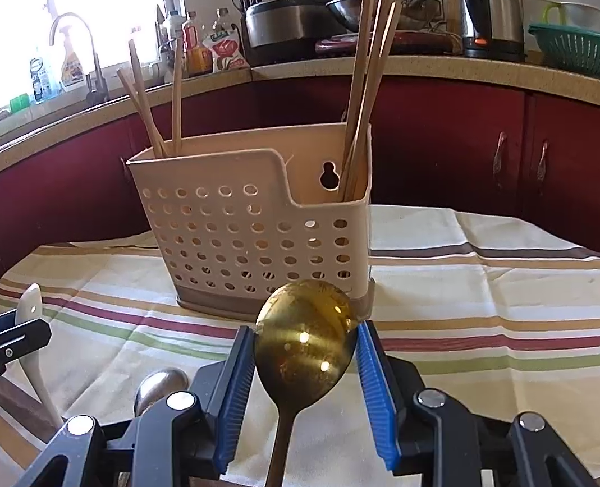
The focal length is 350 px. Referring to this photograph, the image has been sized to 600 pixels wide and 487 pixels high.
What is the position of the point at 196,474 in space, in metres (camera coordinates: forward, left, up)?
(0.060, 0.023, -0.050)

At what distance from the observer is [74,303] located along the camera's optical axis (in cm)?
34.0

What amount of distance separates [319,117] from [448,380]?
71.5cm

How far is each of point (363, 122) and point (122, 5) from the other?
4.940 feet

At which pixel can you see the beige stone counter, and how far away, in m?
(427, 65), 0.530 m

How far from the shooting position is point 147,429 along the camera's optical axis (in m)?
0.062

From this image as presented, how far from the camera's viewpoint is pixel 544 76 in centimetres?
38.4

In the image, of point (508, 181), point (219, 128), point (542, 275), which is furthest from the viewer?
point (219, 128)

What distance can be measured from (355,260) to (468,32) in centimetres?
66.3

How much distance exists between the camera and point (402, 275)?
1.040 ft

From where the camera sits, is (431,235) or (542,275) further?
(431,235)

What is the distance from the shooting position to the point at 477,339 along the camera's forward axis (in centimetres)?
23.2

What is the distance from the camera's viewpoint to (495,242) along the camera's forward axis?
365 mm

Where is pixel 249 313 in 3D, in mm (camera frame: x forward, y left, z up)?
(290, 44, -60)

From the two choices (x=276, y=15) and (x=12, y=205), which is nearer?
(x=12, y=205)

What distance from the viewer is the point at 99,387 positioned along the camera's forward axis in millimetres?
233

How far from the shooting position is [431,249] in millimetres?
360

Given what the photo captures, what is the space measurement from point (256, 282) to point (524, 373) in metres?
0.219
